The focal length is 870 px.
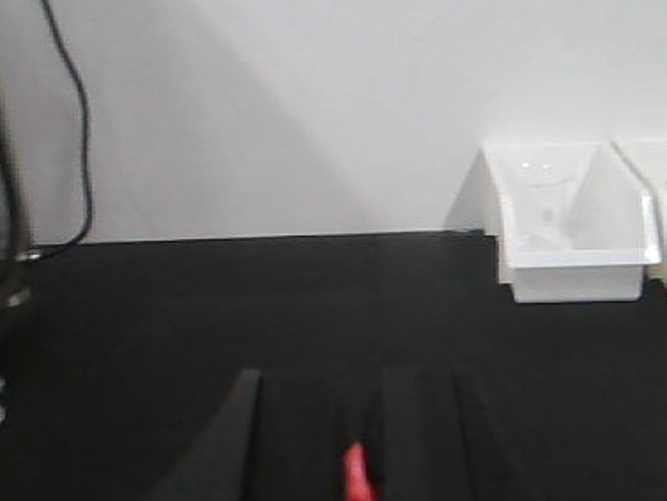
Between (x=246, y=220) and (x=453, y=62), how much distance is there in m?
0.329

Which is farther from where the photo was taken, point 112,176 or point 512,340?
point 112,176

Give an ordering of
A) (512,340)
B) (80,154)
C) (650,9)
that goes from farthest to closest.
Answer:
(80,154) → (650,9) → (512,340)

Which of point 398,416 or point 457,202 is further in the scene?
point 457,202

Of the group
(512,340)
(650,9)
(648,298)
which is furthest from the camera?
(650,9)

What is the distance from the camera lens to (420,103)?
1.051 metres

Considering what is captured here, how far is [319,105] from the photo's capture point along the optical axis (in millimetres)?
1057

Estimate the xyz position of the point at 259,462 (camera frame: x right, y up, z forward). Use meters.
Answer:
(-0.008, -0.023, 0.096)

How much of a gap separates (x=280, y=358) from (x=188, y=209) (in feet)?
1.102

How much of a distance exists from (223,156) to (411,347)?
0.380 metres

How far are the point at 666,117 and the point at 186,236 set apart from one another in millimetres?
617

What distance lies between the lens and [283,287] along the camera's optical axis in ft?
3.258

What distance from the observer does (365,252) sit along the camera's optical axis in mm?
1065

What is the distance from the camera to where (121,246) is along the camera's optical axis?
1132mm

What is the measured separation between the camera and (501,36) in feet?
3.320

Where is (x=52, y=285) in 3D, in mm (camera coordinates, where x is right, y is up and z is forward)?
(-329, -41, 1038)

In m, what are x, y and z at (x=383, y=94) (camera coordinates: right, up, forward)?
(0.060, 0.189, 1.048)

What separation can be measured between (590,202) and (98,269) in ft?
1.965

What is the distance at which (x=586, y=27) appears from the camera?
100.4 centimetres

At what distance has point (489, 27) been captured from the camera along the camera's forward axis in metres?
1.009

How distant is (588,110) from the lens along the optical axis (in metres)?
1.045

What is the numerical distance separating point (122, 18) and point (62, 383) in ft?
1.428

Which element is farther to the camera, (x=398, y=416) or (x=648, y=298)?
(x=648, y=298)
